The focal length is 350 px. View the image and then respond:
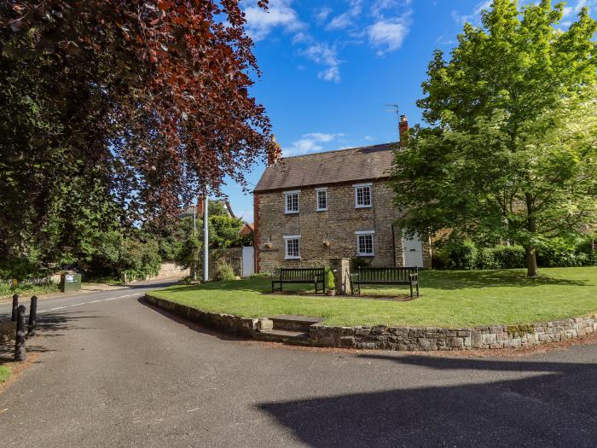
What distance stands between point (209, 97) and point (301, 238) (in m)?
20.1

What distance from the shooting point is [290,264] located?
81.8 ft

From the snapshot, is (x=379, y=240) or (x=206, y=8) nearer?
(x=206, y=8)

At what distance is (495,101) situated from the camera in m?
14.1

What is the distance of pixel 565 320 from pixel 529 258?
8.96 metres

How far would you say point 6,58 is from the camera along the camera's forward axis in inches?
207

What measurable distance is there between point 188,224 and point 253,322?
33.0 meters

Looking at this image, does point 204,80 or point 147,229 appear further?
point 147,229

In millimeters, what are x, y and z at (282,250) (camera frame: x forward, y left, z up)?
(25312, 1131, -1895)

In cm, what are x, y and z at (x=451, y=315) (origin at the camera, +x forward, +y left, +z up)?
(763, -331, -197)

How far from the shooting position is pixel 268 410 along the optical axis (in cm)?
430

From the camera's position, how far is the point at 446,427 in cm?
368

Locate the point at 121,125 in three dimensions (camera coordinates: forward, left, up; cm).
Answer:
(673, 337, 189)

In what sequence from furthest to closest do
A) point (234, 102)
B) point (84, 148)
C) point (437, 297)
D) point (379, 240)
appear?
point (379, 240), point (437, 297), point (234, 102), point (84, 148)

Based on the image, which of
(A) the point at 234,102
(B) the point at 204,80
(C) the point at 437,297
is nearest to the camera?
(B) the point at 204,80

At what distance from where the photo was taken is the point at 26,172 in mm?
5992

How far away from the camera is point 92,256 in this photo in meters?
29.3

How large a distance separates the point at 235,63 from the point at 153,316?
9.84 m

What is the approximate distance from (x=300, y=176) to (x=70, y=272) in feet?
60.3

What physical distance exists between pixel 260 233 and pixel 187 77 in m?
22.4

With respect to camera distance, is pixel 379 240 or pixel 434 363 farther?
pixel 379 240

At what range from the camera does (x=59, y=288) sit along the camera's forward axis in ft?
78.7

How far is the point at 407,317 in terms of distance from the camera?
24.4 ft
